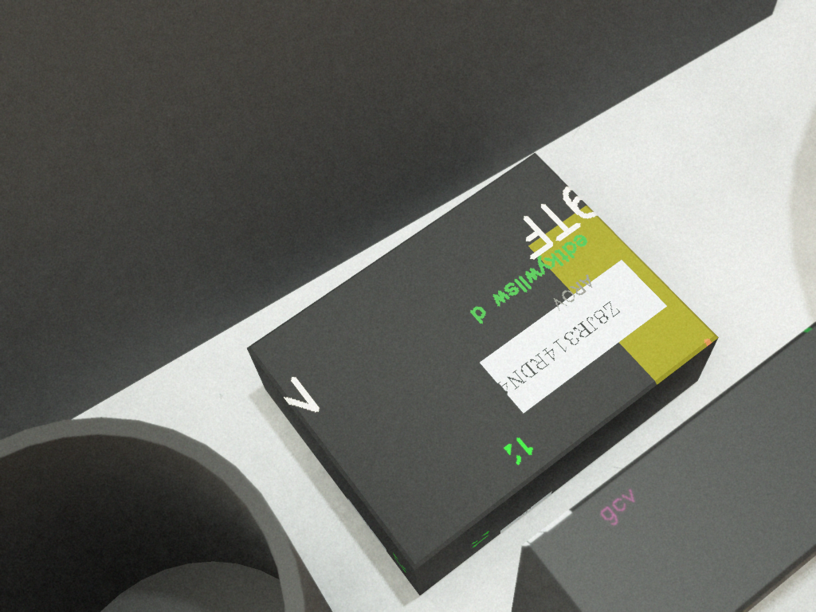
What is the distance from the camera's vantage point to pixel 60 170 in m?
0.205

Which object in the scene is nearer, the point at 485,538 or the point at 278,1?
the point at 278,1

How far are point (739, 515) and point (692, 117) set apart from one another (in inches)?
6.50

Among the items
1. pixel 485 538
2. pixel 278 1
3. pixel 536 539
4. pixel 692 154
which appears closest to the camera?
pixel 536 539

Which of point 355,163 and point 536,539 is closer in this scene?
point 536,539

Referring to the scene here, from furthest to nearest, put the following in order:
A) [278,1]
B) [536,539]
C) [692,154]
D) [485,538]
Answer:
[692,154], [485,538], [278,1], [536,539]

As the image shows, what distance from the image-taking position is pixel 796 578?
9.91 inches

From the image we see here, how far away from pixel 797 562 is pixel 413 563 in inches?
3.40

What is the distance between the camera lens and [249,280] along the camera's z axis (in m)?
0.275

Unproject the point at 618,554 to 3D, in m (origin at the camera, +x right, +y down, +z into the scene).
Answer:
(0.033, 0.039, 0.171)

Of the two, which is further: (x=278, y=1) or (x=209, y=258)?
(x=209, y=258)

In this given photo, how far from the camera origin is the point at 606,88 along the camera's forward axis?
302 mm

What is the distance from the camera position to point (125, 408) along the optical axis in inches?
11.00

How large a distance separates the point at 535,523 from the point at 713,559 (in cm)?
9.3

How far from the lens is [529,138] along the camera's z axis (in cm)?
29.9

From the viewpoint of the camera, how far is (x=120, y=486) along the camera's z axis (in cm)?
20.3

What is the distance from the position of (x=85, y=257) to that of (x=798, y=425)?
14.5cm

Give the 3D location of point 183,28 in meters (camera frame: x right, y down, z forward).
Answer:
(-0.040, -0.050, 0.195)

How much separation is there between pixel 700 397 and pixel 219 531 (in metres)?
0.123

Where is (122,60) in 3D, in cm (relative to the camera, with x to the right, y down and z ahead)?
(-5.0, -4.3, 19.3)

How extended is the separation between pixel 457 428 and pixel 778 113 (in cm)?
14.1

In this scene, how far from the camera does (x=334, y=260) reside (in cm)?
29.2

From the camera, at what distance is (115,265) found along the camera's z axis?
0.238m
